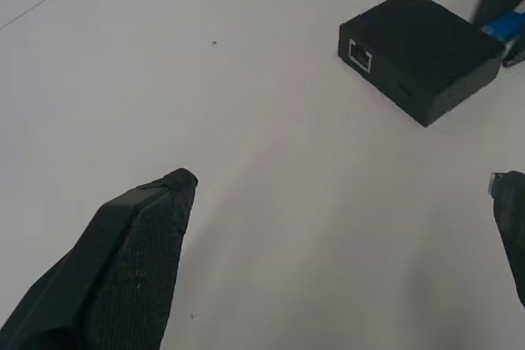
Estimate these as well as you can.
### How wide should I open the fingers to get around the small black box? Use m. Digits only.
0.060

